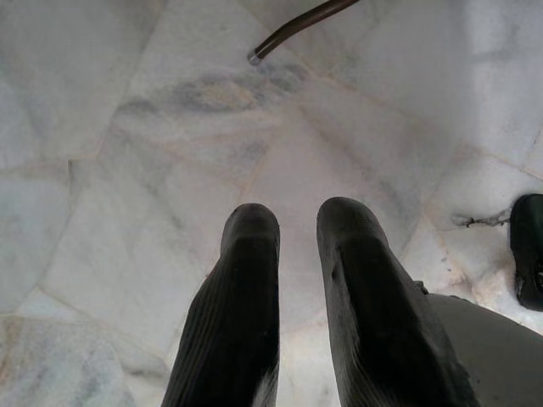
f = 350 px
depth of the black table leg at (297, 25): 25 in
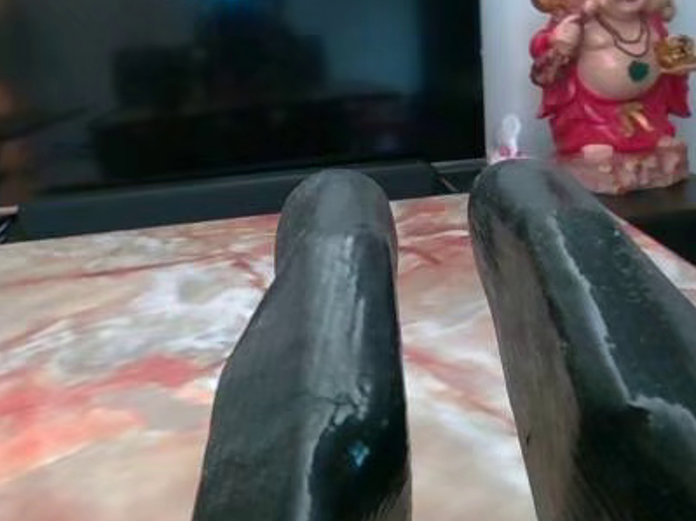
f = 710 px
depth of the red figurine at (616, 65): 49 in
